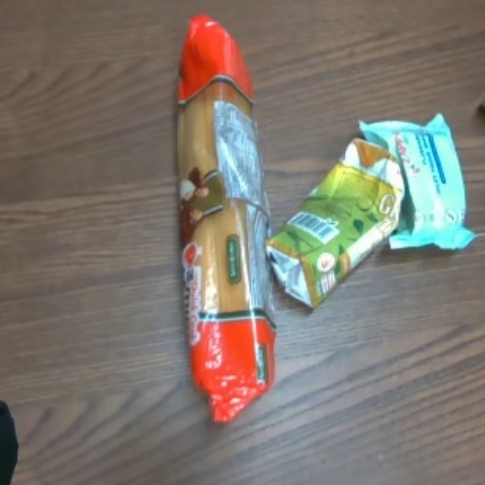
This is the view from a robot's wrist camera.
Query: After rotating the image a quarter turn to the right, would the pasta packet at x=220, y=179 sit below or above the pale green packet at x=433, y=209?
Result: Above
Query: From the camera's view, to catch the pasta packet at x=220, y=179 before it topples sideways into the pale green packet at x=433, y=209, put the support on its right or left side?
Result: Right
